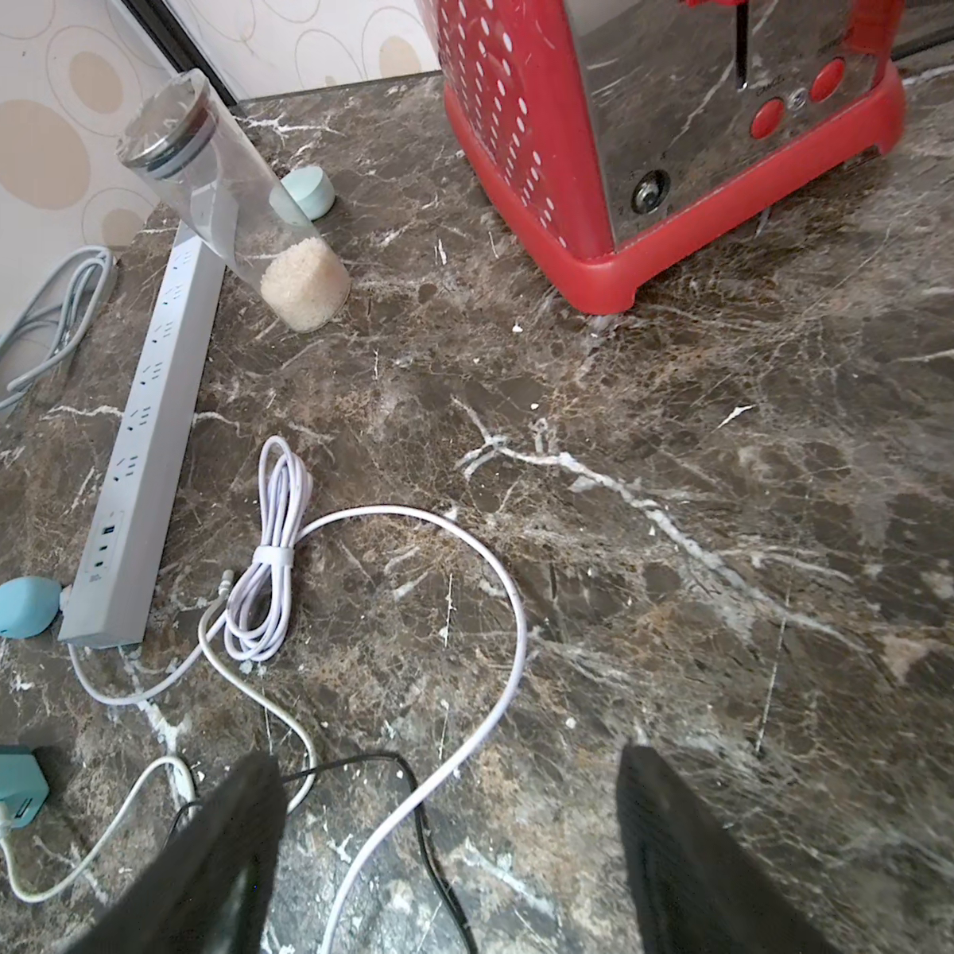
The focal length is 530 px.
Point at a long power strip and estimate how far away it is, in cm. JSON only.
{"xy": [125, 544], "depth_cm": 36.6}
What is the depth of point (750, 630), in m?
0.218
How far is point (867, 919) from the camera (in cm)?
17.2
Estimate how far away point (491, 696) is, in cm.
25.1
